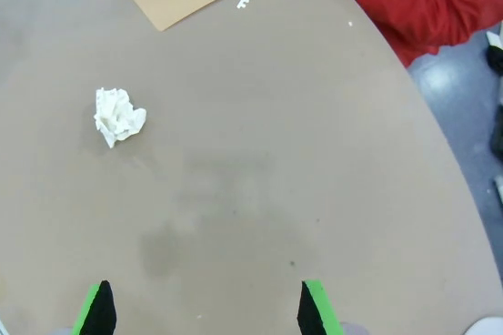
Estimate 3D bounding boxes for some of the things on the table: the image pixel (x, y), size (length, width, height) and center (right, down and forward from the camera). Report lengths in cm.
crumpled white paper: [115, 117], [5.5, 4.8, 3.0], [-13.5, -5.8, 32.0] cm

